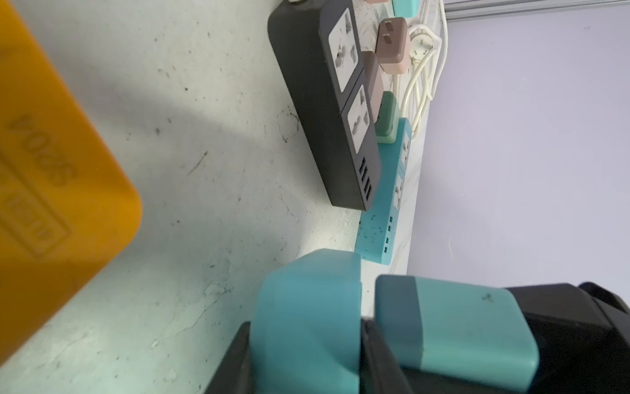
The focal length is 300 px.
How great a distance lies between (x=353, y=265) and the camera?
108mm

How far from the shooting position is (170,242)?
0.409 feet

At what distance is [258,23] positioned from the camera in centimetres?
14.9

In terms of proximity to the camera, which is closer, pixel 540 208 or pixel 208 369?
pixel 208 369

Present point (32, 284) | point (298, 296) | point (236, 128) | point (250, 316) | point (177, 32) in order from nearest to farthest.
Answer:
point (32, 284), point (298, 296), point (177, 32), point (236, 128), point (250, 316)

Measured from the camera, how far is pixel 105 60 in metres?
0.091

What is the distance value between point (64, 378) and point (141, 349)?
0.083 feet

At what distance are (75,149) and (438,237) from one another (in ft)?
2.491

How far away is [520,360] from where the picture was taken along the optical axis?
0.091 metres

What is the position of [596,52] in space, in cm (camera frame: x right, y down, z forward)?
(59.5, -28.6, 62.3)

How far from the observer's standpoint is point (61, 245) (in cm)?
6.5

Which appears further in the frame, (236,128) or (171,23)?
(236,128)

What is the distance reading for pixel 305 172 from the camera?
8.43 inches

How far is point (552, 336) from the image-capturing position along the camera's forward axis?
0.402 feet

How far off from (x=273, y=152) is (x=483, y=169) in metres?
0.670

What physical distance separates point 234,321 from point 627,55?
2.863 feet

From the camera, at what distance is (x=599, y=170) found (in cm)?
61.6

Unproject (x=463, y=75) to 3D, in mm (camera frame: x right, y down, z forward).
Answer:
(368, -282, 729)

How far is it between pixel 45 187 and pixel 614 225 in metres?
0.843

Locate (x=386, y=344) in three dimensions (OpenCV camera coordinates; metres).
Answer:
(0.019, 0.037, 0.087)

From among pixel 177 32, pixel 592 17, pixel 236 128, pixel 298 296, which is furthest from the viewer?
pixel 592 17

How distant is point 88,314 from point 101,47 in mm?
81

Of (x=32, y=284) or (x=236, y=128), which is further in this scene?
(x=236, y=128)
